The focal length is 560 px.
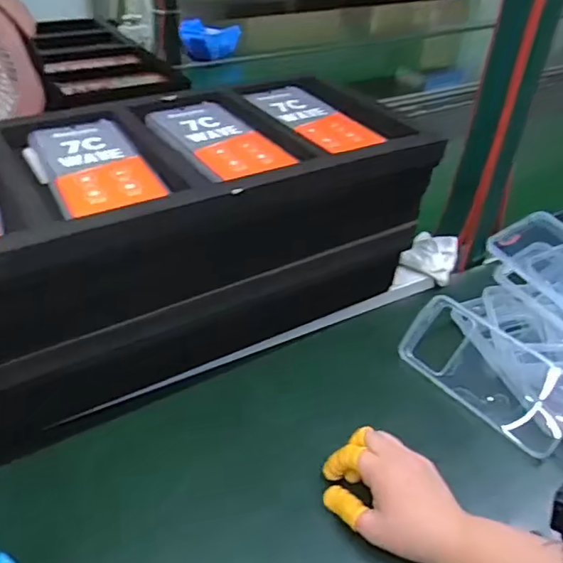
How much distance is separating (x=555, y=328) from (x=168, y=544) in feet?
1.345

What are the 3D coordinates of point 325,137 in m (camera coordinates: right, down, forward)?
(0.041, -0.134, 0.519)

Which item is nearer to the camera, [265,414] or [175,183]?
[175,183]

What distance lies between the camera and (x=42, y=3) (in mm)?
2002

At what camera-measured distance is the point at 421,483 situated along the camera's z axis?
1.382 ft

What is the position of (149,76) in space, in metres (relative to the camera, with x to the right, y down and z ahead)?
(-0.221, -0.344, 0.934)

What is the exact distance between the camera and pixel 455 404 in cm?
56.1

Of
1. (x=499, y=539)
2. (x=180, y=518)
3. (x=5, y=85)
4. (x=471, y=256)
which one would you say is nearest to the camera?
(x=499, y=539)

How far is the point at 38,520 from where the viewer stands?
0.431 metres

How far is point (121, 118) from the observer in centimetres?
53.2

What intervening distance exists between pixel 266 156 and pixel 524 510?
39.0 centimetres

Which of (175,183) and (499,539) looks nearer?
(499,539)

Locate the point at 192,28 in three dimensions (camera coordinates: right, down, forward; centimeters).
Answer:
(-21.4, -60.6, 133.7)

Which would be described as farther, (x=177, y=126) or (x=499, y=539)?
(x=177, y=126)

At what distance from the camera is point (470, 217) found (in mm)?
644

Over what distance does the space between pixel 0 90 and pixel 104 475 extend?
568 millimetres

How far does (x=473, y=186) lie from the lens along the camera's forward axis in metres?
0.620

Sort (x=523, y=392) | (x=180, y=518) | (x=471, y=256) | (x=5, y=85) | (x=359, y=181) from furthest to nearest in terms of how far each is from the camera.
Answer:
(x=5, y=85) → (x=471, y=256) → (x=523, y=392) → (x=359, y=181) → (x=180, y=518)

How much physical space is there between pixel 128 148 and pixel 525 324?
0.436 metres

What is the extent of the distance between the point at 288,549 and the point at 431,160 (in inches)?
13.77

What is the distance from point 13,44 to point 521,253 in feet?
2.296

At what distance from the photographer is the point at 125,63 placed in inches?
38.78

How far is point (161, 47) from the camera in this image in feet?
4.191
